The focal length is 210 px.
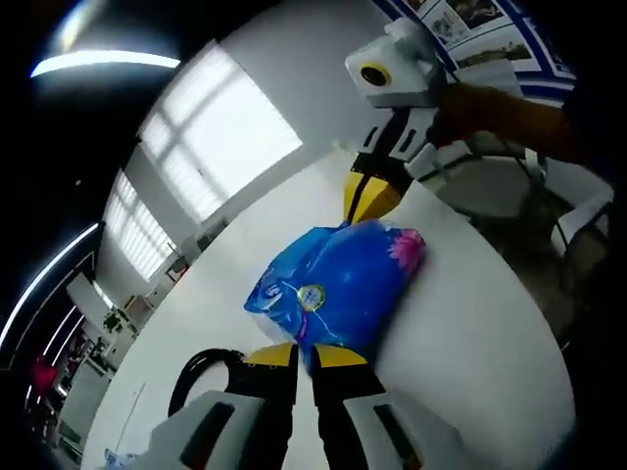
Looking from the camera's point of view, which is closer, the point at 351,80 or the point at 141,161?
the point at 351,80

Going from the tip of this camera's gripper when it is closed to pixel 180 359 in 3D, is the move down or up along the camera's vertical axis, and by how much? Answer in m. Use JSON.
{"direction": "down", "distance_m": 0.134}

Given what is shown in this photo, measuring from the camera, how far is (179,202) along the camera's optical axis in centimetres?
243.8

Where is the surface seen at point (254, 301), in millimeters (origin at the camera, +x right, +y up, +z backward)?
(-43, -41, -152)

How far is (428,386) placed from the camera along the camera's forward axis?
0.08 m

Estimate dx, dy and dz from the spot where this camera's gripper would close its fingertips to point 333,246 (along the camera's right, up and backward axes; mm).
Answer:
(19, 52, -24)

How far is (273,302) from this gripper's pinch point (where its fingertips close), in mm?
31

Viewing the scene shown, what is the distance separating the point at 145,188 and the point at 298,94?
8.575 feet

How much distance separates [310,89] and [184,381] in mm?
2132

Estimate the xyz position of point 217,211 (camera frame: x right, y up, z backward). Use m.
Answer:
(-1.180, 0.454, -2.434)

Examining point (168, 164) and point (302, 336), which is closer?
point (302, 336)

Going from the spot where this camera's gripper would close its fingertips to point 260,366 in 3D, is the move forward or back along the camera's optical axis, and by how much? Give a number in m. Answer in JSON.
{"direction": "back", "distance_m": 0.047}

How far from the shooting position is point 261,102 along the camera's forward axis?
1685 mm

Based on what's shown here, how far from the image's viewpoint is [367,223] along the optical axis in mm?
157

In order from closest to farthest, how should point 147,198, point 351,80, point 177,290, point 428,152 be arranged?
point 428,152 < point 177,290 < point 351,80 < point 147,198

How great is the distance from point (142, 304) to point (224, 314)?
119.56 inches

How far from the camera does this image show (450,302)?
0.11 metres

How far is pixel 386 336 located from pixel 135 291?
540.4cm

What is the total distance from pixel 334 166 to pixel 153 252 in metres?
3.79

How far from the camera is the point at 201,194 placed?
2.35 metres

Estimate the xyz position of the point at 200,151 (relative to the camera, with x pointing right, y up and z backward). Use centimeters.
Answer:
(-130.5, 115.0, -203.8)

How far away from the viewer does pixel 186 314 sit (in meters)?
0.42

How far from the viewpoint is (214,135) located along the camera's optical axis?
1926mm

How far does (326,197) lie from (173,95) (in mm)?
2749

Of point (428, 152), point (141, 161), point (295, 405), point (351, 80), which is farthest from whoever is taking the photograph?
point (141, 161)

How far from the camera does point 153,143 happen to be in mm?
1990

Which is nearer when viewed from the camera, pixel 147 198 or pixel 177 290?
pixel 177 290
